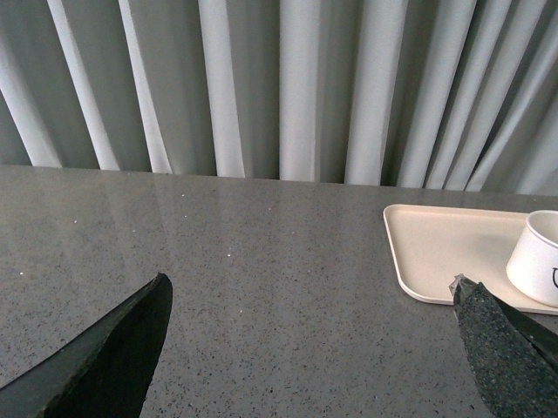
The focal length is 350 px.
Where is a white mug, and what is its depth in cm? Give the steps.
Pixel: (532, 269)
Edges: (532, 212), (532, 298)
Apparent size = 298 - 212 = 86 px
Physical size ≈ 10.5 cm
Distance = focal length * physical size / apparent size = 350 * 10.5 / 86 = 42.7 cm
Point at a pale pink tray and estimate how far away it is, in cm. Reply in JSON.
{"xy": [437, 243], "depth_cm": 51.9}
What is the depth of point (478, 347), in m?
0.09
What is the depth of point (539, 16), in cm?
48.7
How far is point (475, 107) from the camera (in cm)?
57.3
